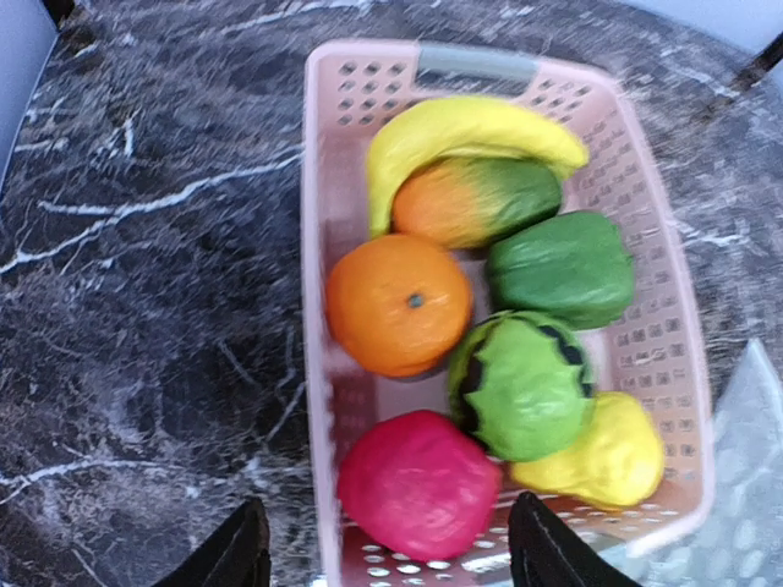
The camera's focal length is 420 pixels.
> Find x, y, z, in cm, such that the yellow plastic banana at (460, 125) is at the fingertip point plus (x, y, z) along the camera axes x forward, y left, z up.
(13.4, -4.4, 15.2)
